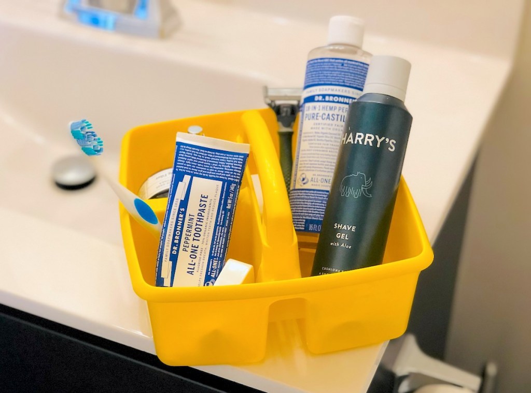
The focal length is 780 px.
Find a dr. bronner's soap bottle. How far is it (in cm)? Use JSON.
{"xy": [326, 117], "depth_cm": 64.5}
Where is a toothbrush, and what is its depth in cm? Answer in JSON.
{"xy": [120, 190], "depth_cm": 58.8}
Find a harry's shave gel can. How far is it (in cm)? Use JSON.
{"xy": [366, 172], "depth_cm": 58.5}
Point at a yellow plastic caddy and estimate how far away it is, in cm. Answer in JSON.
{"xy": [270, 260], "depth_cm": 57.4}
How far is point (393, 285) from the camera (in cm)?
55.7
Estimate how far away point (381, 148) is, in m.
0.582
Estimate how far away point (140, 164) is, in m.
0.713
